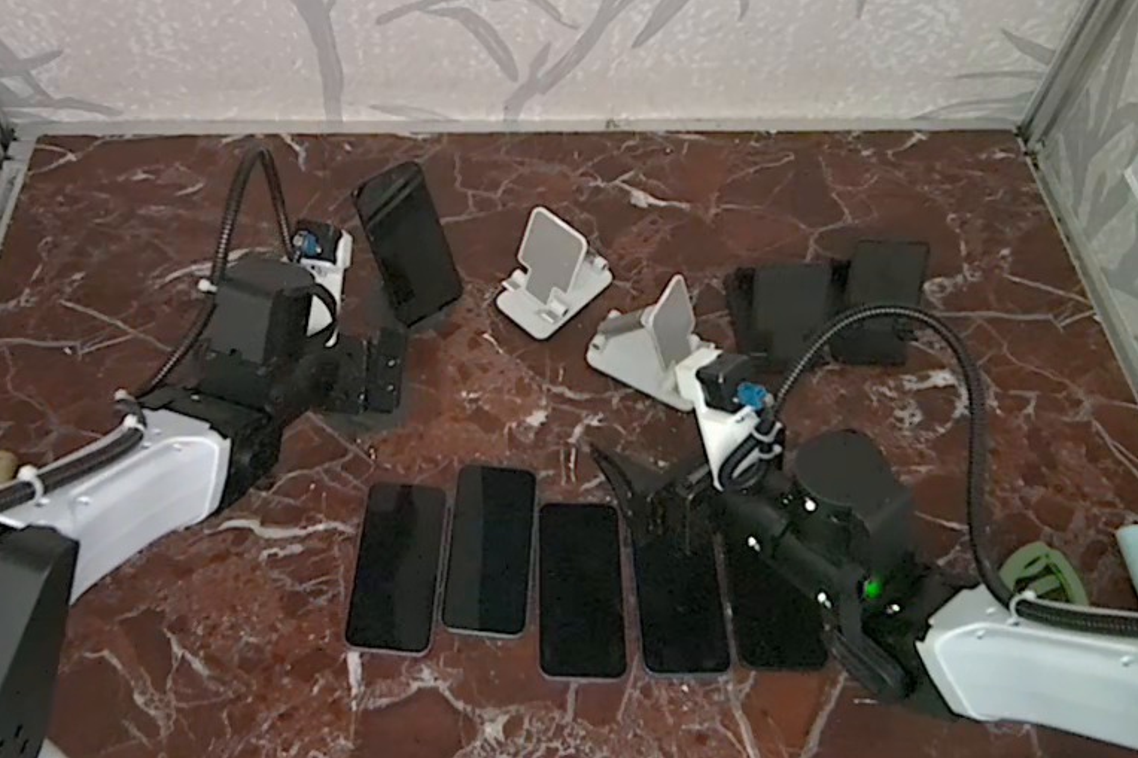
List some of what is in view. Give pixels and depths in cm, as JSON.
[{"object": "black phone right white stand", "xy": [773, 603], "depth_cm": 74.0}, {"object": "black phone stand", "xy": [778, 310], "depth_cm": 100.5}, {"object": "black phone", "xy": [396, 523], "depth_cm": 94.5}, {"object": "black phone on white stand", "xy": [493, 501], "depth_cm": 96.4}, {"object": "green plastic hook toy", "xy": [1035, 572], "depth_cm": 91.2}, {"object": "white phone stand back", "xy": [557, 276], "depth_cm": 103.6}]
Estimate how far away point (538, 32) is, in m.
1.193
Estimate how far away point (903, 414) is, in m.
1.020
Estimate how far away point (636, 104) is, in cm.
127.4
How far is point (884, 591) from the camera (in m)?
0.697
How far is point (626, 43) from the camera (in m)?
1.215
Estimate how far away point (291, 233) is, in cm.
82.5
